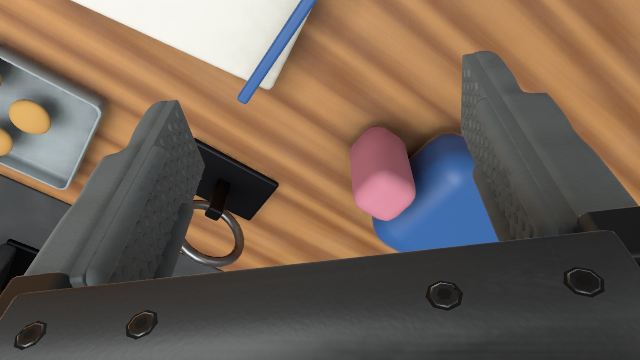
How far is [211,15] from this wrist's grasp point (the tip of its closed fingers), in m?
0.270

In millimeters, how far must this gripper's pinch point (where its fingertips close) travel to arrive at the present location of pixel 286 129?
327

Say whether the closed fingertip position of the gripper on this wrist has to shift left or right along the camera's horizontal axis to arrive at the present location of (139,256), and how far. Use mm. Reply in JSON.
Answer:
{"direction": "left", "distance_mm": 46}

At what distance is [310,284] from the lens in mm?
66

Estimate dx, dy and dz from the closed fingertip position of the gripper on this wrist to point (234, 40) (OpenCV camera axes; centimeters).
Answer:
(-7.5, -9.9, 24.0)

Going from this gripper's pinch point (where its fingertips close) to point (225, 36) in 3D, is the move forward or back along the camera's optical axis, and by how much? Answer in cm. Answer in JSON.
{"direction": "forward", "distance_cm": 23.8}

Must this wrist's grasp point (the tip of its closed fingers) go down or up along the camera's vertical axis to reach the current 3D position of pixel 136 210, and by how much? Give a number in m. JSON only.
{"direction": "down", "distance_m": 0.029}

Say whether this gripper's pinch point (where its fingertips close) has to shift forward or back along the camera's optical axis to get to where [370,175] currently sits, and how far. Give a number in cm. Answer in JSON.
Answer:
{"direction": "forward", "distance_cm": 25.1}

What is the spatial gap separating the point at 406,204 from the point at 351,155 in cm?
8.6

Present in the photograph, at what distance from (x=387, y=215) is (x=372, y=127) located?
0.096 metres

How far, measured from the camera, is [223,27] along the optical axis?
0.384 m

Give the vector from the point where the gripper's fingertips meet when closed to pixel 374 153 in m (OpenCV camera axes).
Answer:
(0.050, -0.003, 0.269)

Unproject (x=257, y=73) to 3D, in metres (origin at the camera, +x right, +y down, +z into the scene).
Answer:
(-0.052, -0.088, 0.375)

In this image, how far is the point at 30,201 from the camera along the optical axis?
0.536m

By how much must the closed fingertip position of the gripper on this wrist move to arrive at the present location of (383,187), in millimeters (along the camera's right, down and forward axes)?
(55, 29, 244)

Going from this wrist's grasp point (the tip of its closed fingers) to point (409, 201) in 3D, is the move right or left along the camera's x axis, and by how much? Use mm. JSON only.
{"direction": "right", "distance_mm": 80}

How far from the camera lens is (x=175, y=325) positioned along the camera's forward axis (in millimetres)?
65

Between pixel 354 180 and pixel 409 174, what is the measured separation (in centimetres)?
5.1

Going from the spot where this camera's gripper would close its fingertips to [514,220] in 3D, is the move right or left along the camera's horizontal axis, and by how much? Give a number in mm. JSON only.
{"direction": "right", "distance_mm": 44}

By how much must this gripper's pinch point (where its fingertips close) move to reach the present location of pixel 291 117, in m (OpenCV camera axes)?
(-0.030, -0.043, 0.315)
